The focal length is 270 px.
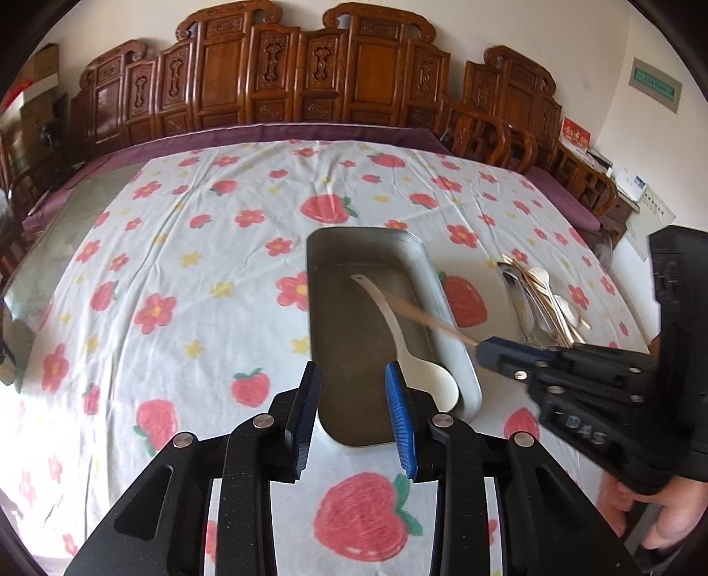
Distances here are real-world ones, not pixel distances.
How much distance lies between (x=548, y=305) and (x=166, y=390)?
0.475m

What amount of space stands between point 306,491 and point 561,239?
2.097 ft

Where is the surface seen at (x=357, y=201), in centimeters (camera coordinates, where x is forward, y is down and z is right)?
(40.6, -15.6, 0.6)

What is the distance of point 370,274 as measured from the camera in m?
0.307

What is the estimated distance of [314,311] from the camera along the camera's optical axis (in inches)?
10.59

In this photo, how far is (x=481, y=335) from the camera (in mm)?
279

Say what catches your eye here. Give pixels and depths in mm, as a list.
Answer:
- white plastic spoon [398,336]: 260 mm
- rectangular grey metal tray [447,310]: 227 mm

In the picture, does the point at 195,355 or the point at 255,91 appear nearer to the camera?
the point at 195,355

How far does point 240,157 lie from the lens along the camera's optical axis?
0.477 m

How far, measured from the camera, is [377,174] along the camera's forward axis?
1.560 ft

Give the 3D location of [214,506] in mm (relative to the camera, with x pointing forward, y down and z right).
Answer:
(145, 158, -107)

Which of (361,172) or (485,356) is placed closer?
(485,356)

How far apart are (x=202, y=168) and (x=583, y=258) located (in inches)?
32.92

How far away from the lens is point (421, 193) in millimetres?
452

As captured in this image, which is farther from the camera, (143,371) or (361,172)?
(361,172)

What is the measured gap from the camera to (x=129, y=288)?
0.254 metres

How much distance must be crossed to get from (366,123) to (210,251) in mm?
1082

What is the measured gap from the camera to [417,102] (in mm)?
993
